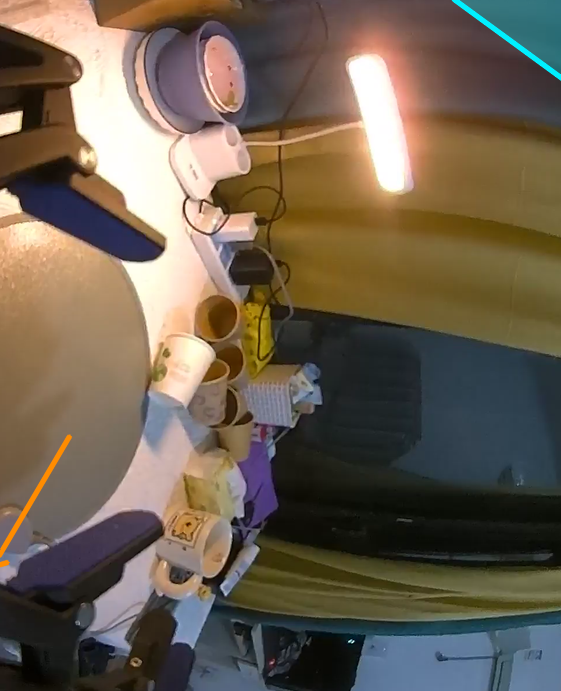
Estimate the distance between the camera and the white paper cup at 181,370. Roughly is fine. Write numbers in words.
forty-two centimetres
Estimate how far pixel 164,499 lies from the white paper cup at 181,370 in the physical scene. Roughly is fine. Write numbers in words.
twenty centimetres
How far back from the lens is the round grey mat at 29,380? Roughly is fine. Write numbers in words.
twenty-five centimetres
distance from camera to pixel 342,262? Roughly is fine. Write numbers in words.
fifty-six centimetres
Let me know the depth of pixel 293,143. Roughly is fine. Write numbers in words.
forty-four centimetres
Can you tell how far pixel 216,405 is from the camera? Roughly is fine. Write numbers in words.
fifty centimetres
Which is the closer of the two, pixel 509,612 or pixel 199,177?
pixel 199,177
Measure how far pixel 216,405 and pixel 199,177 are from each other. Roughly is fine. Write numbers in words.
thirty-four centimetres
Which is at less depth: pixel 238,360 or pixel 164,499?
pixel 164,499
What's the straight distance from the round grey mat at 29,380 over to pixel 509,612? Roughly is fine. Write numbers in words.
one hundred fifty-seven centimetres
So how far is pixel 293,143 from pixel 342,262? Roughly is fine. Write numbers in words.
twenty centimetres
